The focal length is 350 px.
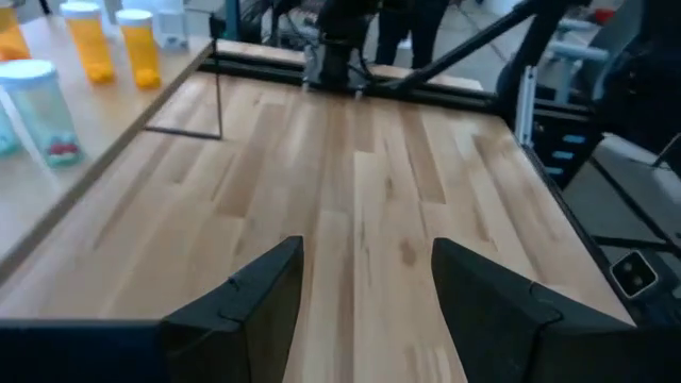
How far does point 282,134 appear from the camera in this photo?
0.555m

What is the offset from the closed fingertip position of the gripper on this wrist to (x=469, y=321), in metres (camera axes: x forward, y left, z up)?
(-0.027, -0.021, -0.012)

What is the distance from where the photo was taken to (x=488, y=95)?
2.428ft

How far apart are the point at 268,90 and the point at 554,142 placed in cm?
62.0

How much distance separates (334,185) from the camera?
479 mm

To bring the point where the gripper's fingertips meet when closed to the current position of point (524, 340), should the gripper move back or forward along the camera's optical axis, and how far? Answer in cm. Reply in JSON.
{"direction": "back", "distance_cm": 4.6}

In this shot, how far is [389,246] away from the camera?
1.345 feet

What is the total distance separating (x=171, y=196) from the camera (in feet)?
1.373

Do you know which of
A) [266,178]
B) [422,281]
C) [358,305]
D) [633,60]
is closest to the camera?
[358,305]

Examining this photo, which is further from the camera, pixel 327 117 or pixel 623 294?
pixel 327 117

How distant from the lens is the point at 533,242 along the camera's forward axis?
451mm

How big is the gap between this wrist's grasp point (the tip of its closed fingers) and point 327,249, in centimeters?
28.7

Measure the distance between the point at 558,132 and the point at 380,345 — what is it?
26.03 inches

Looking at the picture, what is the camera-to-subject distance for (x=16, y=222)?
0.609 feet

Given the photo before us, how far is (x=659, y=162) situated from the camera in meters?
2.562

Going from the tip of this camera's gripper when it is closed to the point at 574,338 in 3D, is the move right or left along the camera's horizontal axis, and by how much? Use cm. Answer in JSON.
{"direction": "right", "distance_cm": 2.5}

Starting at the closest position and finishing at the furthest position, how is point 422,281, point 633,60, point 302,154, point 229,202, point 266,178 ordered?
point 422,281
point 229,202
point 266,178
point 302,154
point 633,60

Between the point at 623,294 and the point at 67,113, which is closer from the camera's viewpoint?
the point at 67,113

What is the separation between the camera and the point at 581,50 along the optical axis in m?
1.490

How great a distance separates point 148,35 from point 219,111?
275 millimetres

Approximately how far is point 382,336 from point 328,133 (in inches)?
13.88

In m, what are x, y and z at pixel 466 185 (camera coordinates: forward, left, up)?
(0.524, -0.189, 0.013)

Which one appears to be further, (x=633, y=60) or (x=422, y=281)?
(x=633, y=60)

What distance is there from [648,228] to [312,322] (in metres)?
2.322

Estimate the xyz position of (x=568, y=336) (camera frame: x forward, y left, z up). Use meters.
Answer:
(0.054, -0.036, -0.022)

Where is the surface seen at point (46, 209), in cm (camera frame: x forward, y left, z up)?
(19.6, 17.1, -0.8)

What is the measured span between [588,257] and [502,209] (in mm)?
120
